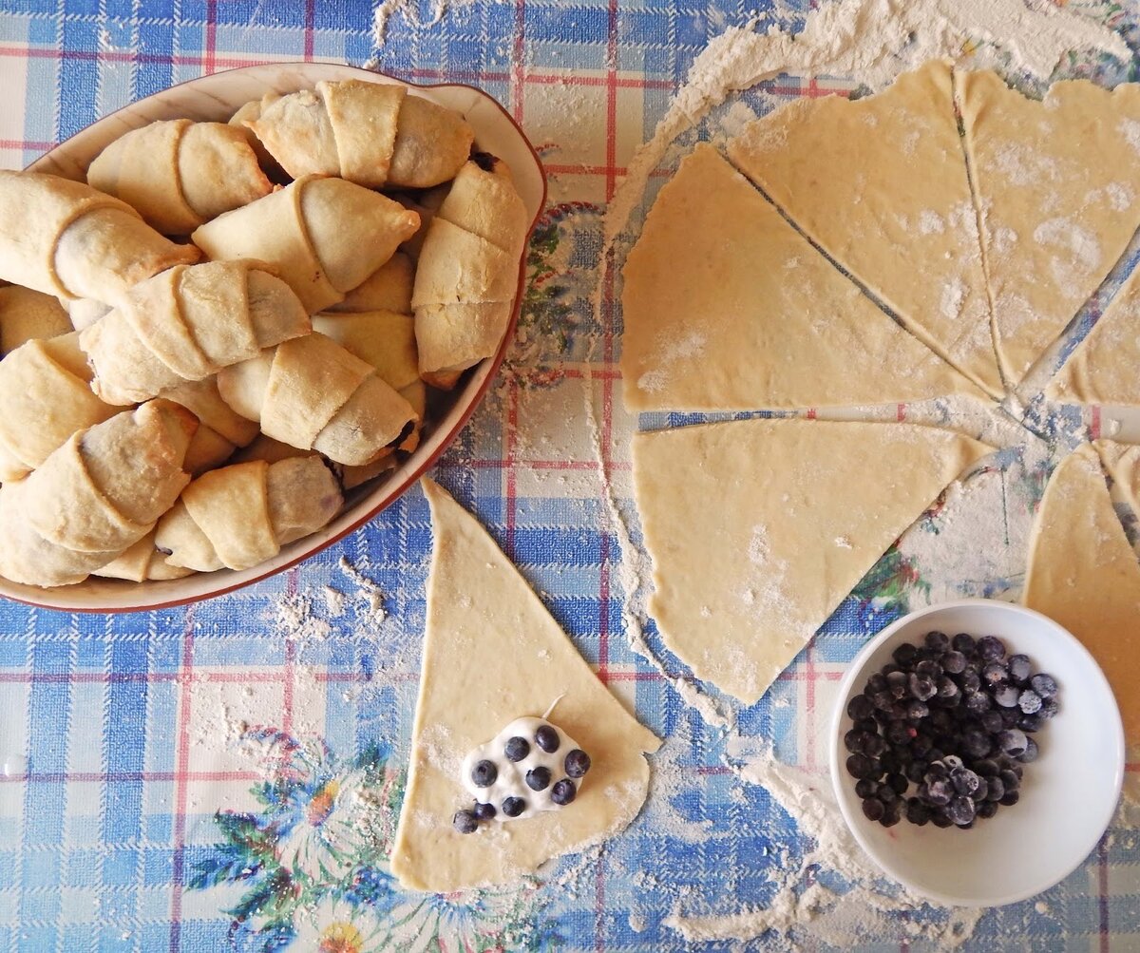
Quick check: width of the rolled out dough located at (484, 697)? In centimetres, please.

8.2 centimetres

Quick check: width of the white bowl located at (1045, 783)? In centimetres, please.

11.3 centimetres

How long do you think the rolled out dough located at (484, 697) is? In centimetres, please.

15.5 centimetres

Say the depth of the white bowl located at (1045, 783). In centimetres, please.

48.4 centimetres

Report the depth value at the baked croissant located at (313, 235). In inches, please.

15.2 inches

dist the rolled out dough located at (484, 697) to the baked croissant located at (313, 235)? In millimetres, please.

195 millimetres

